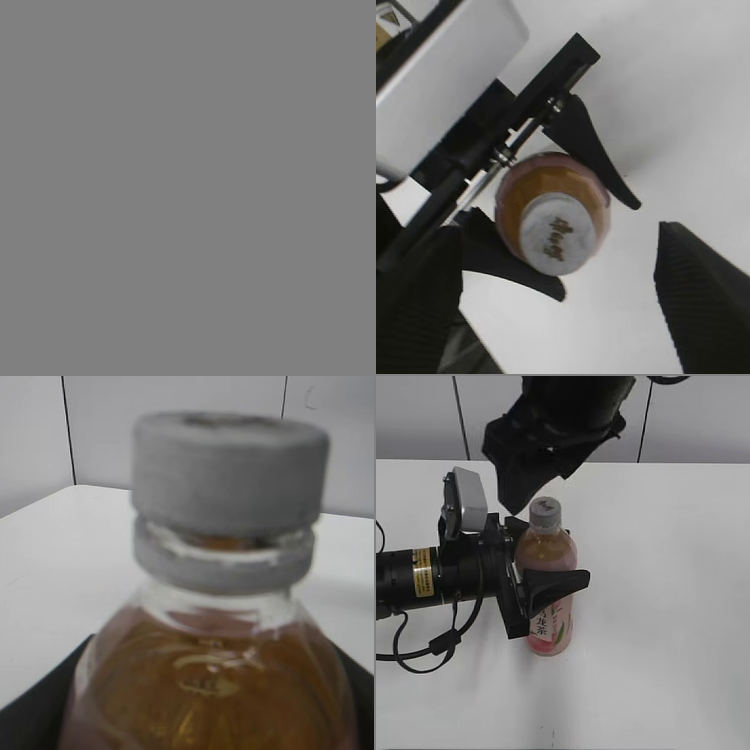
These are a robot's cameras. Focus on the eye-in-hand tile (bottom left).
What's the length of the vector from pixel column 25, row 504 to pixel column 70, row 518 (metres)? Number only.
0.132

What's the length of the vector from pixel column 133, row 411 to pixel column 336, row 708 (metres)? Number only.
0.640

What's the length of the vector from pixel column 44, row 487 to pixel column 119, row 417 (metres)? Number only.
0.182

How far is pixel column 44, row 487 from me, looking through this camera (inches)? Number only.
26.9

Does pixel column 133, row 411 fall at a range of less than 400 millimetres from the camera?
no

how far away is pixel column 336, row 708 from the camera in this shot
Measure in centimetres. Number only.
9.4

